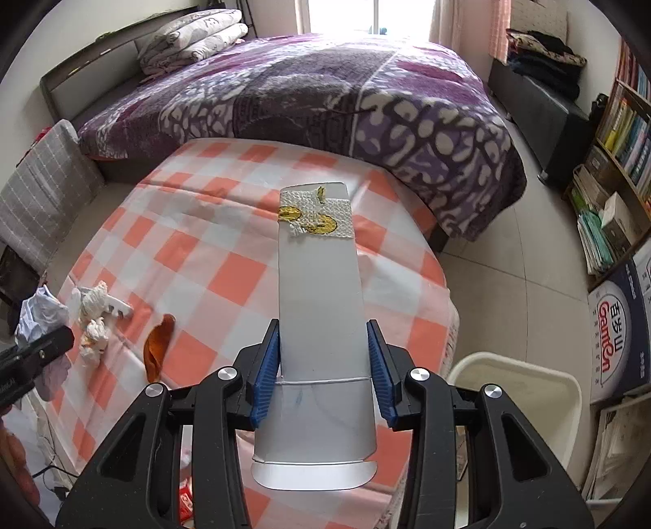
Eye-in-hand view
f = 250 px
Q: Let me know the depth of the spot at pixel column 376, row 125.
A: 370 mm.
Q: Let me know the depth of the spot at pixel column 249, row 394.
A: 69 mm.
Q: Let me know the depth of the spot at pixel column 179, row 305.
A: 261 mm.
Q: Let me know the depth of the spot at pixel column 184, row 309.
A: 258 mm.
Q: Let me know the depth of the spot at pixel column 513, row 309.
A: 498 mm.
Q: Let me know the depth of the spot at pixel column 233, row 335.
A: 240 mm.
